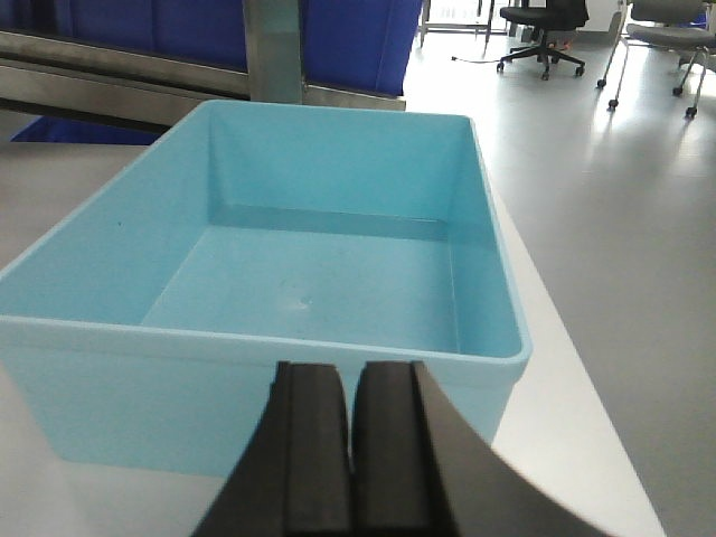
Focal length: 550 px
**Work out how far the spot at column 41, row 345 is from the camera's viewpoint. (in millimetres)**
234 mm

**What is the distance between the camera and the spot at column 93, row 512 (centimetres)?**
26.7 cm

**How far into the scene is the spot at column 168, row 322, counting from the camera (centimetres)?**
39.0 cm

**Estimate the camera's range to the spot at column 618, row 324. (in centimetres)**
155.0 cm

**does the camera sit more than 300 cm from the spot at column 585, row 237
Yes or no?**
No

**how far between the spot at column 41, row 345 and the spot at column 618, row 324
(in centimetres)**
158.4 cm

